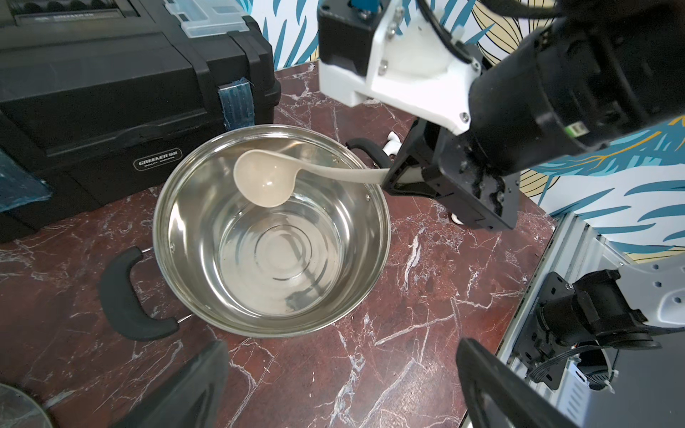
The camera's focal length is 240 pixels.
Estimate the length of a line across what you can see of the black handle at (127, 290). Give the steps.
Actual size: about 7.8 cm
Endpoints: (112, 260), (152, 340)
Size in pixels = sqrt((152 - 112)^2 + (340 - 260)^2) = 89 px
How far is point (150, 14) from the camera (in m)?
0.30
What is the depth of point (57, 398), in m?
0.25
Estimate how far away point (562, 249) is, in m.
0.52
